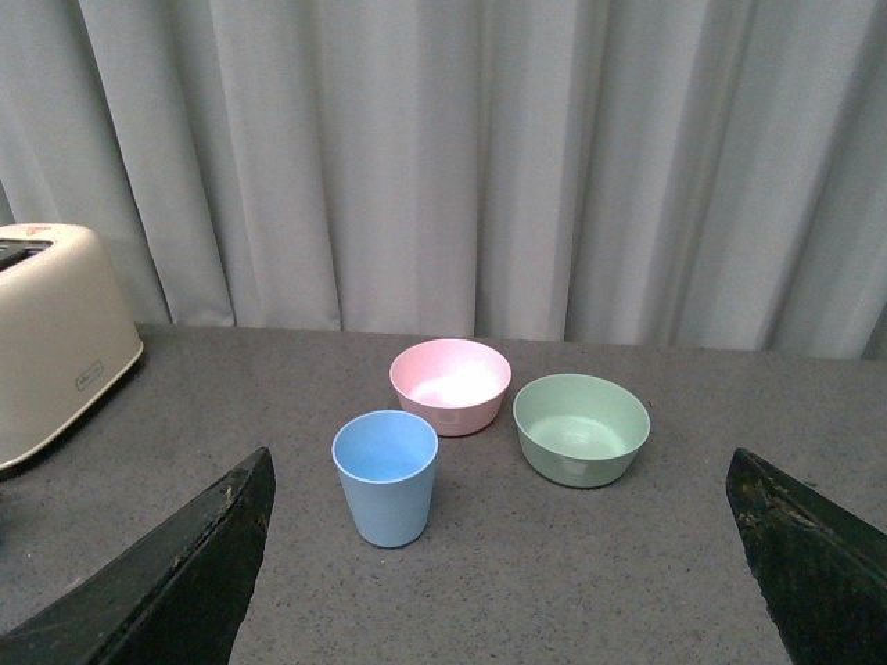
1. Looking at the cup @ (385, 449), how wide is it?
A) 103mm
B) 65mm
B
